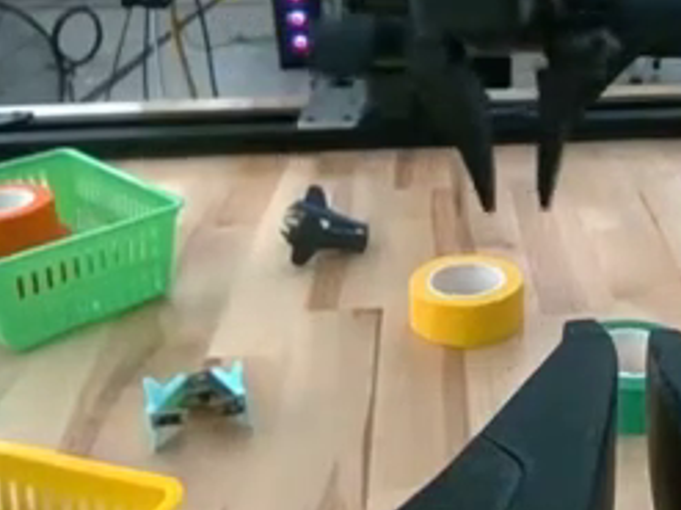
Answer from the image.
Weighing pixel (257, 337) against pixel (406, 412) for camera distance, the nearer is pixel (406, 412).
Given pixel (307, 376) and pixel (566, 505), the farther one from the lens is pixel (307, 376).
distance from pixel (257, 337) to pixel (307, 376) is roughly 5cm
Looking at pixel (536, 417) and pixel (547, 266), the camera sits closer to pixel (536, 417).
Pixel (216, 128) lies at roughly 76cm from the camera.
